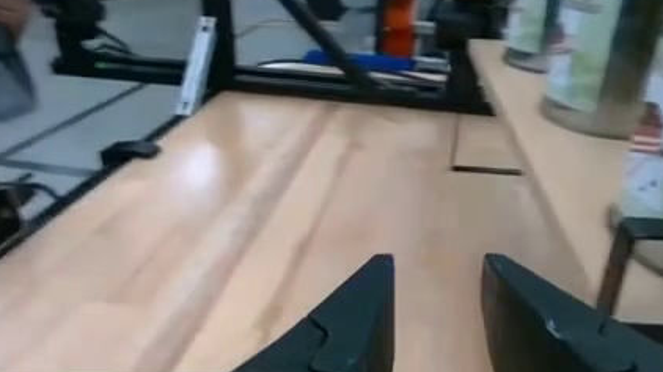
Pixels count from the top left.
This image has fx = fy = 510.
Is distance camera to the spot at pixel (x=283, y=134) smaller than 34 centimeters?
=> Nope
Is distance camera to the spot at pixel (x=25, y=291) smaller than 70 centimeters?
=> Yep
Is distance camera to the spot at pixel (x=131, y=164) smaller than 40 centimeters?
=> Nope
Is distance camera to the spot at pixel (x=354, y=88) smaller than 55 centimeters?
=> Nope
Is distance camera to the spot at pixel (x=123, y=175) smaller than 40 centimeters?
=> Nope
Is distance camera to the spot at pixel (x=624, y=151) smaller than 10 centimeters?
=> Nope
